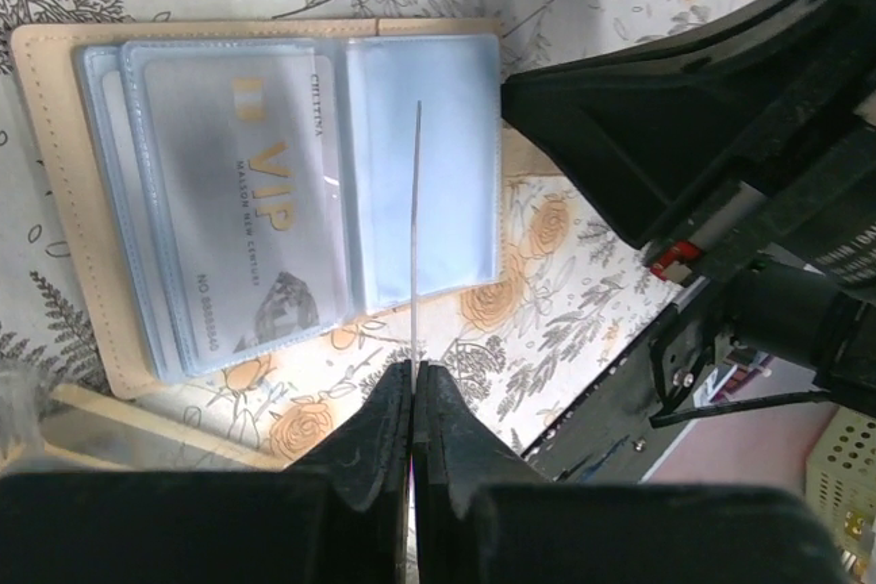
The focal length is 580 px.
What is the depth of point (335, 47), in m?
0.186
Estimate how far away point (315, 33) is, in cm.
18.1
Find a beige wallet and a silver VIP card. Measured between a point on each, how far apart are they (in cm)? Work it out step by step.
Beige wallet: pixel (42, 42), depth ≈ 14.1 cm
Silver VIP card: pixel (230, 99), depth ≈ 17.1 cm
Gap across the image ≈ 3.6 cm
Depth gap = 17.1 − 14.1 = 3.0 cm
Total distance = √(gap across the image² + depth gap²) = √(3.6² + 3.0²) = 4.7 cm
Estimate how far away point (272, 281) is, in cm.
19.9
